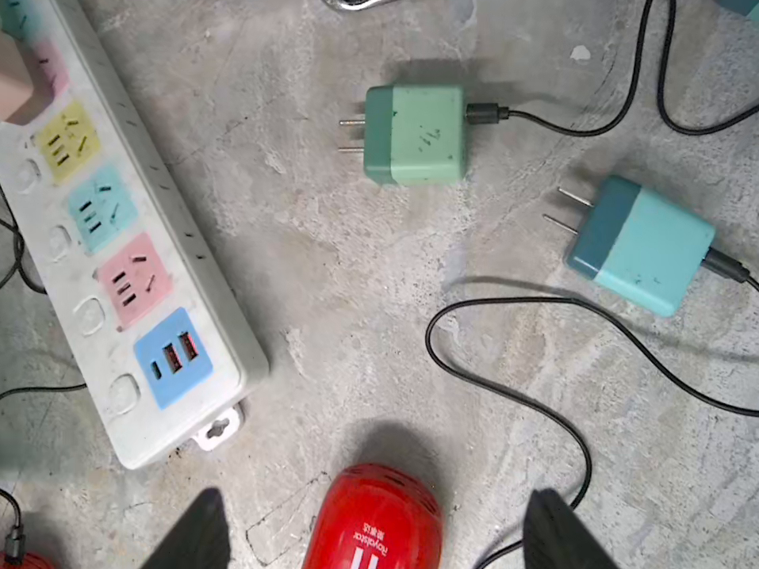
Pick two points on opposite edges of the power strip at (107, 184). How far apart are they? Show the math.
Physical span: about 8.4 cm
Endpoints: (18, 223), (163, 161)
Apparent span = sqrt((163 - 18)^2 + (223 - 161)^2) = 158 px
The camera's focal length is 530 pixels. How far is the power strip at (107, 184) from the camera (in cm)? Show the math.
Depth = focal length * physical span / apparent span = 530 * 8.4 / 158 = 28.2 cm
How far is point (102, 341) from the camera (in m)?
0.268
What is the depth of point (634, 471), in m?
0.232
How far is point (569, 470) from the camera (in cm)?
23.8
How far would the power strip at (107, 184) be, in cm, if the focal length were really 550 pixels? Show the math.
Depth = focal length * physical span / apparent span = 550 * 8.4 / 158 = 29.2 cm
